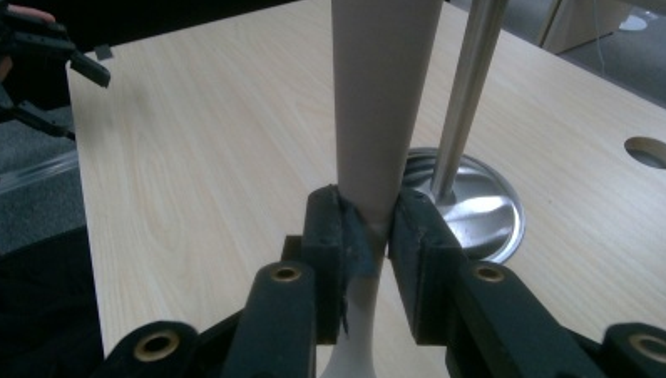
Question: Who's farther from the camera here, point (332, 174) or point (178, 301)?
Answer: point (332, 174)

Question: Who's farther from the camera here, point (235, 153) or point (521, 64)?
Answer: point (521, 64)

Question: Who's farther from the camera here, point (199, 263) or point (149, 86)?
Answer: point (149, 86)

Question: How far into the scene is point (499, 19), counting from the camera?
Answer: 20.6 cm

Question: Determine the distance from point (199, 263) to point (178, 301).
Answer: 3.4 cm

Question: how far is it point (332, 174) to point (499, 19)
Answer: 19.4 cm

